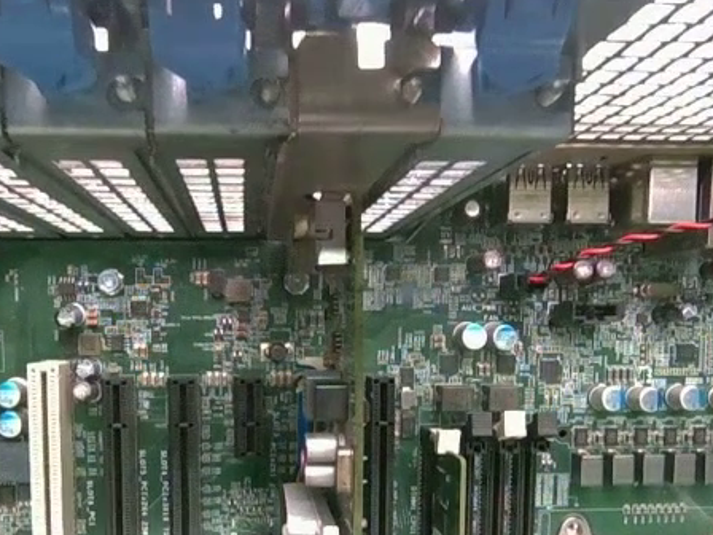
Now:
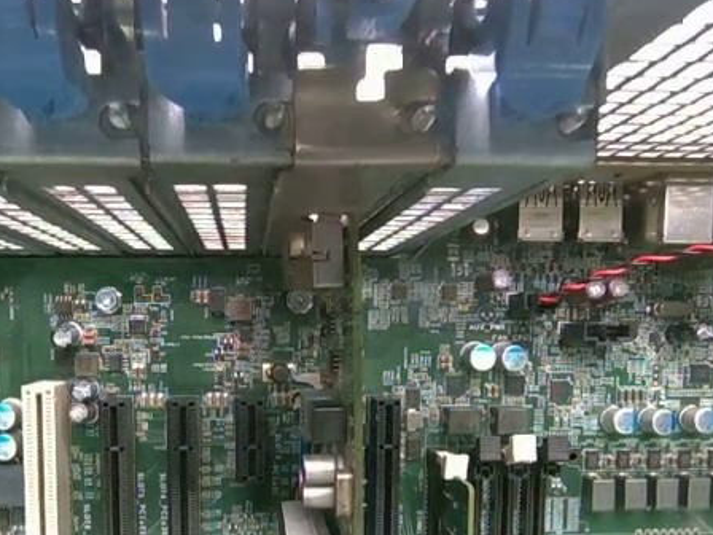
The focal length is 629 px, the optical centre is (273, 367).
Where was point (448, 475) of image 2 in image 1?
[440, 450]
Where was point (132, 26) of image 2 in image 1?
[138, 5]
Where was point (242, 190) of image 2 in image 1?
[241, 166]
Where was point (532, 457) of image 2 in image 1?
[522, 433]
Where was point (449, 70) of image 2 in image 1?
[435, 47]
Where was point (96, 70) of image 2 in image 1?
[104, 48]
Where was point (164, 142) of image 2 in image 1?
[168, 114]
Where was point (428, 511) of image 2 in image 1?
[422, 487]
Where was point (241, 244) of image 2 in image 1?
[239, 225]
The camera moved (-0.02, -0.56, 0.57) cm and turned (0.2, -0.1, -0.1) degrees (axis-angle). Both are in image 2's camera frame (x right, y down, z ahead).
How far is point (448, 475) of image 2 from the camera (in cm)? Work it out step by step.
Same point in image 1: (440, 450)
Lens distortion: small
Corrected for the turn = (440, 450) rotated by (-0.2, 0.1, 0.1) degrees = (441, 453)
Parallax in y = 453 - 475 = -22 px
Pixels from centre = 453 - 367 = 86 px
Depth = (focal length × move down - pixels from centre × move ahead) / parallax = (629 × (-0.56) - 86 × 0.57) / (-22) = (-352.24 - 49.02) / (-22) = -401.26 / (-22) = 18.2 cm
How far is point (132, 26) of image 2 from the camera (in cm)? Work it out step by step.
Same point in image 1: (138, 5)
Lens distortion: small
Corrected for the turn = (138, 5) rotated by (-0.2, 0.1, 0.1) degrees = (140, 8)
Parallax in y = 8 - 26 = -18 px
Pixels from centre = 8 - 367 = -359 px
Depth = (focal length × move down - pixels from centre × move ahead) / parallax = (629 × (-0.56) - (-359) × 0.57) / (-18) = (-352.24 - (-204.63)) / (-18) = -147.61 / (-18) = 8.2 cm
